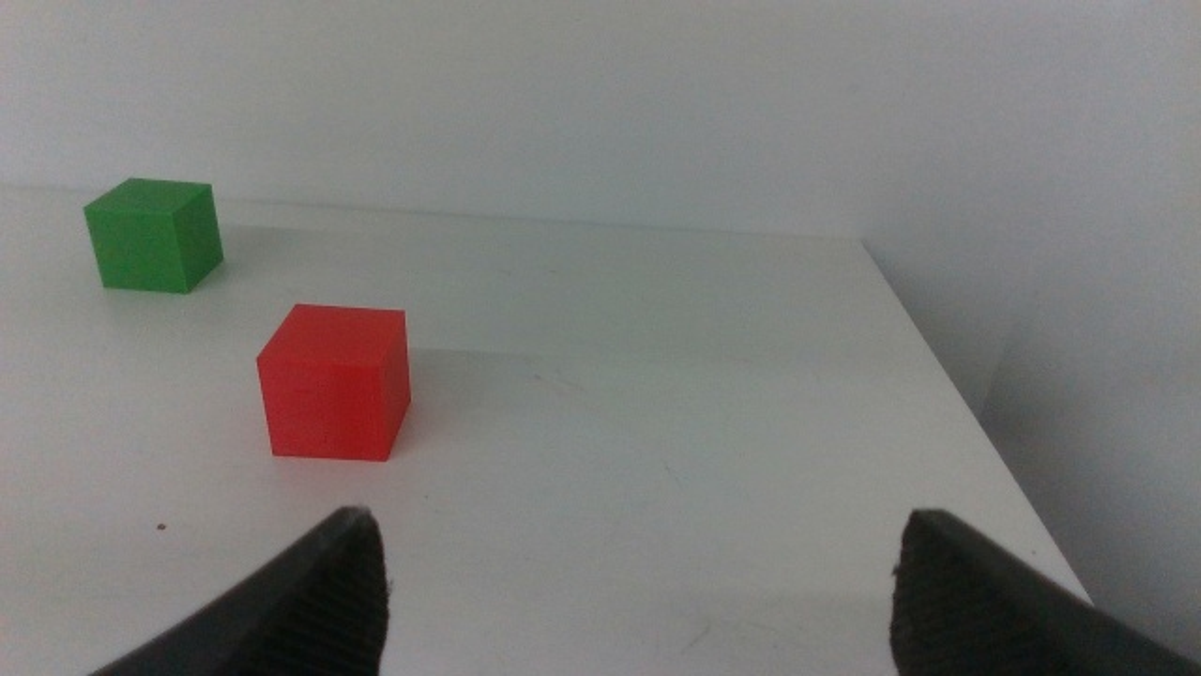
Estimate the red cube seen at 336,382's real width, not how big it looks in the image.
70 mm
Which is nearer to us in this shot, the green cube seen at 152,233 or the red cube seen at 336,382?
The red cube
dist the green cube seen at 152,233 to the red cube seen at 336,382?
210 mm
